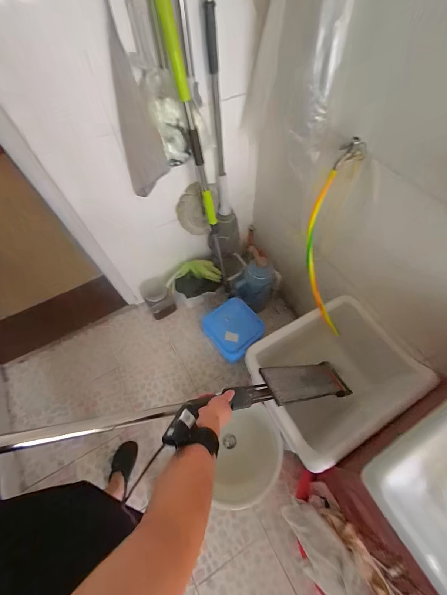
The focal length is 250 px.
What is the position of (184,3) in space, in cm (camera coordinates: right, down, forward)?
(-9.3, -69.4, 57.7)

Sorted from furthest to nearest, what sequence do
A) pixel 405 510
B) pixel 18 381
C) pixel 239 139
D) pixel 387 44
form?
pixel 18 381 → pixel 239 139 → pixel 387 44 → pixel 405 510

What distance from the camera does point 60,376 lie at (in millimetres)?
1293

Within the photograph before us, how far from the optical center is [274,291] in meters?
1.37

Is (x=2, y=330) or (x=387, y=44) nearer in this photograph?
(x=387, y=44)

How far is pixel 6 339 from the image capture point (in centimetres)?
135.7

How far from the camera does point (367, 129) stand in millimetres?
877

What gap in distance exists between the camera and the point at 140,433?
115.3 centimetres

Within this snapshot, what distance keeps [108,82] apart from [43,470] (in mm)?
1449

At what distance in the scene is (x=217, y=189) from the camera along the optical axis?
41.57 inches

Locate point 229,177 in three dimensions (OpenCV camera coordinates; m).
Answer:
(0.023, -0.493, 1.003)

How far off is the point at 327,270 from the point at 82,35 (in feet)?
3.20

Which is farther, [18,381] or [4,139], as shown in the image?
[18,381]

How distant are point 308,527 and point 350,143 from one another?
117.0 centimetres

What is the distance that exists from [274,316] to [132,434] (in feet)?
3.04

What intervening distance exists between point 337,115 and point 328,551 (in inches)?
55.97

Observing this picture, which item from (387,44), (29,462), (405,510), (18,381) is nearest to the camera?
(405,510)

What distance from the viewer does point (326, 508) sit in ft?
2.75

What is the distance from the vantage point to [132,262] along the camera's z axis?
1.24 metres

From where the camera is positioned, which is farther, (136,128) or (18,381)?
(18,381)

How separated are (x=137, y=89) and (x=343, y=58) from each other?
0.59 m

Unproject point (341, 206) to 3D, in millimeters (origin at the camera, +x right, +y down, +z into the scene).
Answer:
(400, -310, 832)

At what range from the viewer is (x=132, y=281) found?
1319mm
